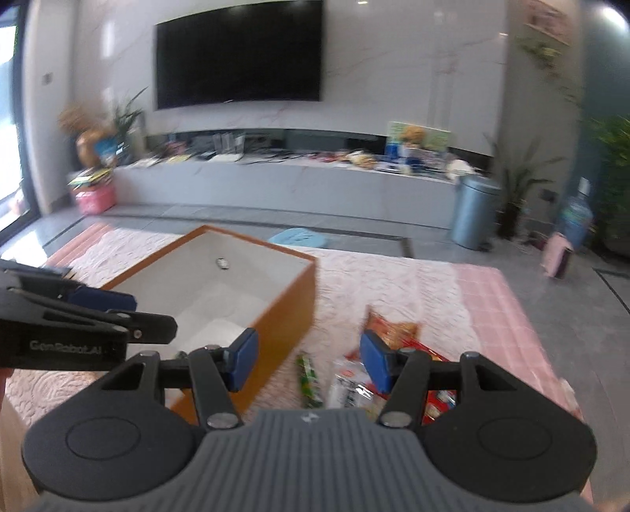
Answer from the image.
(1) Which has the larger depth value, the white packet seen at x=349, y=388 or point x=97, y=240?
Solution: point x=97, y=240
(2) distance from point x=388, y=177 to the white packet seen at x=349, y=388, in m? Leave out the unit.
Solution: 1.524
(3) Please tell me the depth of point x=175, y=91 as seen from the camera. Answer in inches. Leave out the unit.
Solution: 64.6
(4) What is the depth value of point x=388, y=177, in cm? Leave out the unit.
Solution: 164.8
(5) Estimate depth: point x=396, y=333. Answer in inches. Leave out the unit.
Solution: 14.7
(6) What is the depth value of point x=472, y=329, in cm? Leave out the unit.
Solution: 44.7
